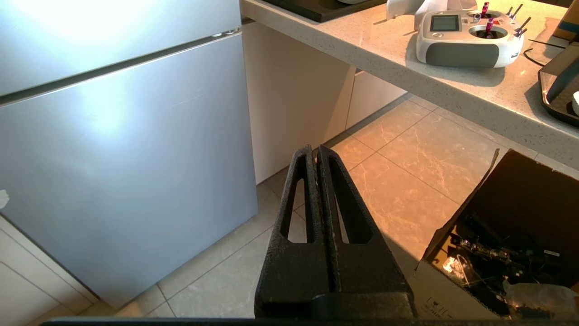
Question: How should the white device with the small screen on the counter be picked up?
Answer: Gently by its body, avoiding the protruding parts

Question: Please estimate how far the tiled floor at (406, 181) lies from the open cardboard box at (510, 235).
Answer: 45.9 centimeters or so.

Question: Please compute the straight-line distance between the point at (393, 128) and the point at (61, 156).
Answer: approx 153.9 centimeters

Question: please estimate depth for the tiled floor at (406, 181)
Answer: The camera is 141.1 centimeters from the tiled floor at (406, 181).

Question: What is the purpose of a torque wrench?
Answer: A torque wrench is used to tighten a fastener to a specified torque.

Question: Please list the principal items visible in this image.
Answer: Refrigerator, counter, white device, cardboard box, gripper, dark trays

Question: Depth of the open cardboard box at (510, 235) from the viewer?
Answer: That's 108.1 centimeters.

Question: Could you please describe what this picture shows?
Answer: A black gripper points into a kitchen area with a silver refrigerator on the left, a light speckled counter holding several items, and an open box of assorted items on the tiled floor.

